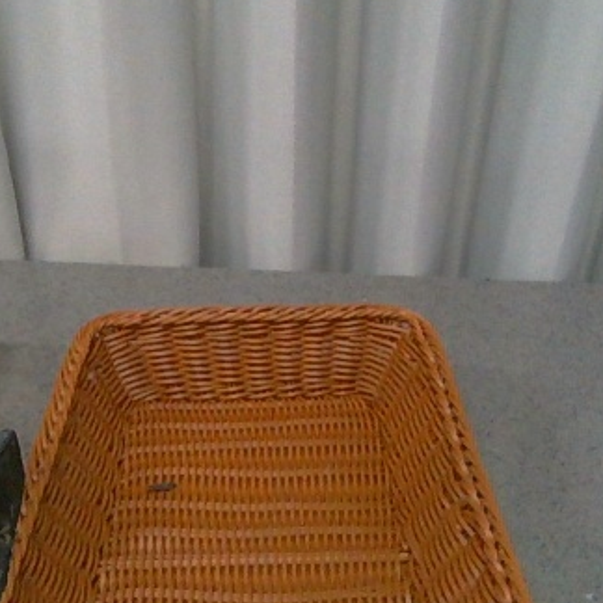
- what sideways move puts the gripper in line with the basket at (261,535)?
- Close to 4 mm left.
